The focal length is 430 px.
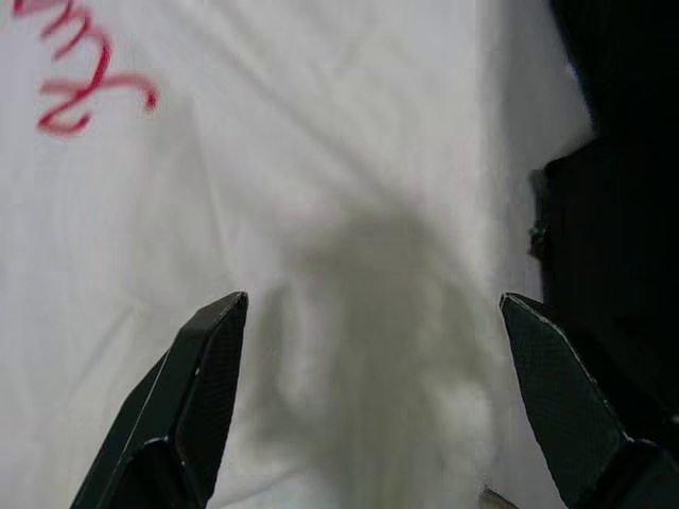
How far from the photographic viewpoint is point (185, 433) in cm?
6.9

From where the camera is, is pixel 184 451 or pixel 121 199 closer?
pixel 184 451

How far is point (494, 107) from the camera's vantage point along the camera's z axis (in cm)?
22.6

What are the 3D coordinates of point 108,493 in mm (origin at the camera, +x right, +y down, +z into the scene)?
(-32, 34, 60)

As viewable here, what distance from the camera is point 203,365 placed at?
7.8cm

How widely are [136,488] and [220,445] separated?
2.1 cm

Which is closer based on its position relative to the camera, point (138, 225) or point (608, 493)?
point (608, 493)

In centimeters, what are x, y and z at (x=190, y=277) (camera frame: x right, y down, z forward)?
(-6.0, 1.1, 17.4)

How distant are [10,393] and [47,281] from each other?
4.0cm

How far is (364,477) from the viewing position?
16.1 cm

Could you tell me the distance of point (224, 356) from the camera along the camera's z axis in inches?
3.51

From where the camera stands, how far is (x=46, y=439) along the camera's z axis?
0.498ft

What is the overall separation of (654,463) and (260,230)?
0.516 feet

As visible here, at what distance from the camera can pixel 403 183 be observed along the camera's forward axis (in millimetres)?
206

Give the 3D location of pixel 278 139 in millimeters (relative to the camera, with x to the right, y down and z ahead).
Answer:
(-30, -54, 210)

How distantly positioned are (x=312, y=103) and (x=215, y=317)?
154 mm

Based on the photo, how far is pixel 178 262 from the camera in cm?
17.5

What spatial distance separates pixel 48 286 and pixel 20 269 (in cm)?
1.2

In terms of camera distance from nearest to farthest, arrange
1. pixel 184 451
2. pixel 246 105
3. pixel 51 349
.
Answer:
pixel 184 451, pixel 51 349, pixel 246 105

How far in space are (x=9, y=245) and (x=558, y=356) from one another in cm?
18.9

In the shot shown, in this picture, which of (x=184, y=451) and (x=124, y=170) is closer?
(x=184, y=451)

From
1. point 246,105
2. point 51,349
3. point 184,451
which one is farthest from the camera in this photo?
point 246,105

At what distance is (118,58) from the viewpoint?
205mm
